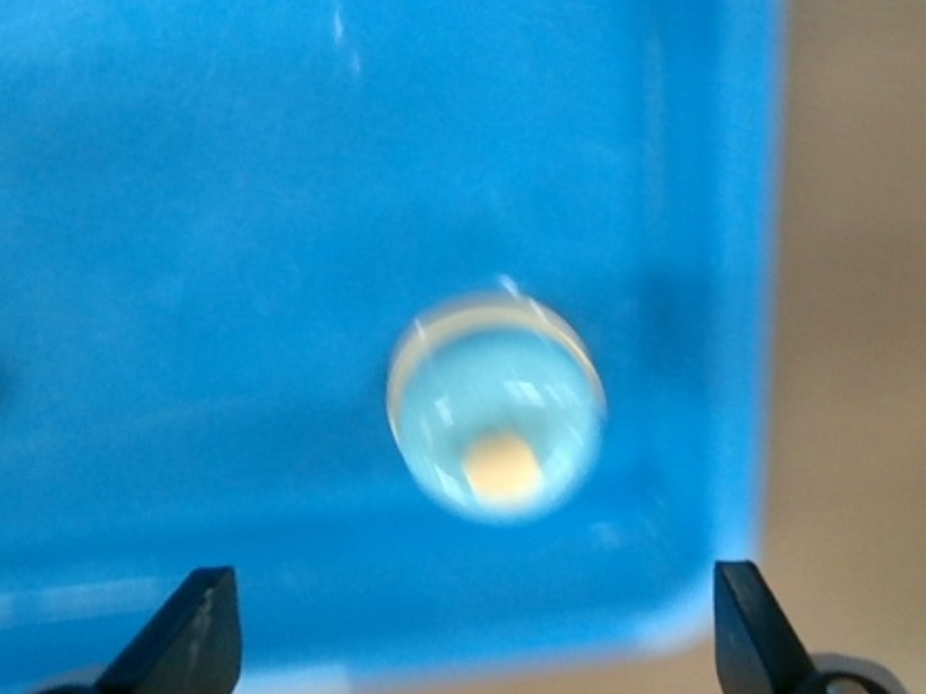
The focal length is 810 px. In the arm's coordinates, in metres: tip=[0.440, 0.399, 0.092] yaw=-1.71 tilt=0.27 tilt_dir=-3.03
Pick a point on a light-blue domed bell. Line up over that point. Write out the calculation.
Light-blue domed bell: pixel (492, 408)
Where the gripper would land: (471, 429)
Offset right in the image ≈ 0.006 m
Offset up in the image ≈ 0.004 m
Image right, in the arm's axes = (cos(yaw), sin(yaw)) = (cos(-1.71), sin(-1.71)) = (-0.139, -0.990)
Image up, in the arm's axes = (-sin(yaw), cos(yaw)) = (0.990, -0.139)
Move = offset right × image right + offset up × image up = 0.006 × (-0.139, -0.990) + 0.004 × (0.990, -0.139) = (0.003, -0.006) m
Target = tip + move = (0.440, 0.399) + (0.003, -0.006) = (0.443, 0.393) m
Distance to move = √(0.003² + (-0.006)²) = 0.007 m
Already lined up (within 0.02 m)? 0.007 < 0.02, so yes
